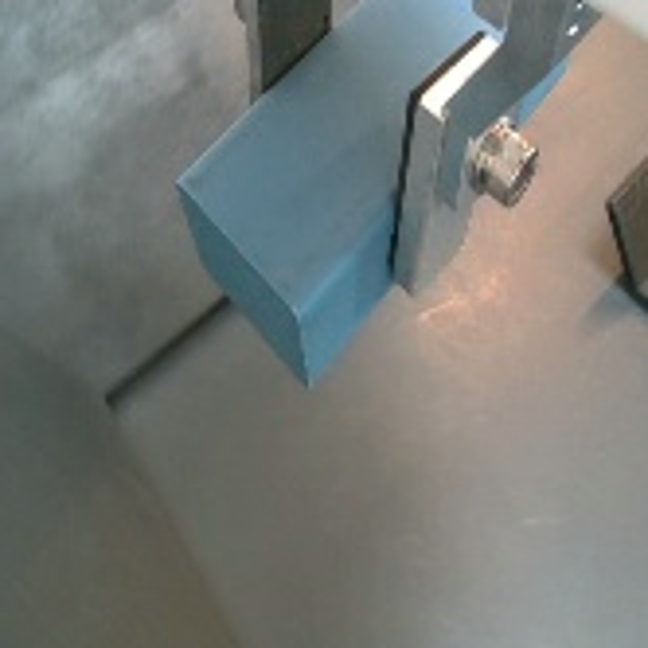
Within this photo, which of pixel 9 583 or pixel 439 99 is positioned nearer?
pixel 439 99

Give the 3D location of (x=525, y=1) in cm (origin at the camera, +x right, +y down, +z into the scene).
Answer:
(3.3, -3.9, 9.9)

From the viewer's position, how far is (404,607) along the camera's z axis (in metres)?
0.272

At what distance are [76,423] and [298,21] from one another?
8.20 inches

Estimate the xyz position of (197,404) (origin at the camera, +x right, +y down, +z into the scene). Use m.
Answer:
(-0.068, 0.032, 0.326)

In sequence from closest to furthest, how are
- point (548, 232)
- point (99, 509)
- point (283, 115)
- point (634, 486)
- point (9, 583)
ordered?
point (283, 115)
point (9, 583)
point (99, 509)
point (634, 486)
point (548, 232)

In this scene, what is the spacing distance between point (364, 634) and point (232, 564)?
0.214 feet

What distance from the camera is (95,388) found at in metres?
0.320

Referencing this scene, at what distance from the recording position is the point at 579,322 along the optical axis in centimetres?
33.3

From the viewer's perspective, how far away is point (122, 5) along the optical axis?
0.323 meters

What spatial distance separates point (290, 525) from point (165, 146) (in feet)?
0.546

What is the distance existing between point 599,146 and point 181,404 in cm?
28.7

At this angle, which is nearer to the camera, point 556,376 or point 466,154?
point 466,154

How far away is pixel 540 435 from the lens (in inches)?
12.00

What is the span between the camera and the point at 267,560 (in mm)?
285

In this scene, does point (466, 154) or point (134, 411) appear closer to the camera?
point (466, 154)

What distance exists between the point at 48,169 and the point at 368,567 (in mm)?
218

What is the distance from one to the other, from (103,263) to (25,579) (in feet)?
0.459

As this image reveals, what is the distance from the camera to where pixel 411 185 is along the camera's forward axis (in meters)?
0.117

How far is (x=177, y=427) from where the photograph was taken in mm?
320

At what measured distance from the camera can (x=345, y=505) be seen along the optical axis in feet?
0.966

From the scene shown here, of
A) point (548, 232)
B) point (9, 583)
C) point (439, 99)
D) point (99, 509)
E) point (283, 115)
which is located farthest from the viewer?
point (548, 232)

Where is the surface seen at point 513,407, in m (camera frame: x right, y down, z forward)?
(0.096, 0.032, 0.312)
